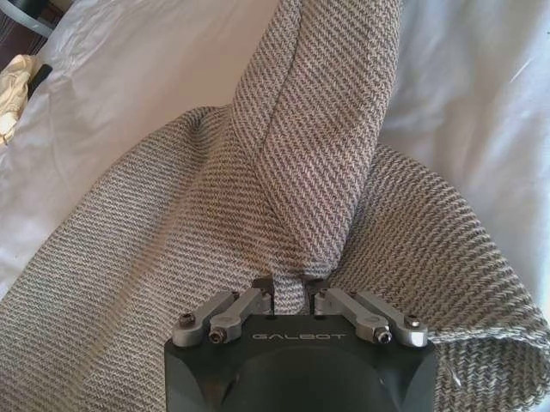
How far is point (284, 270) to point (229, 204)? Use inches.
~2.7 inches
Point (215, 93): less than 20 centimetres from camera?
no
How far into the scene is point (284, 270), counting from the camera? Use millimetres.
Looks like 225 millimetres.
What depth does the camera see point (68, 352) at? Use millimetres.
293 millimetres from the camera.
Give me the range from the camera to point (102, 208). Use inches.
About 12.5 inches.
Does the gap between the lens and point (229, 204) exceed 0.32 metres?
no
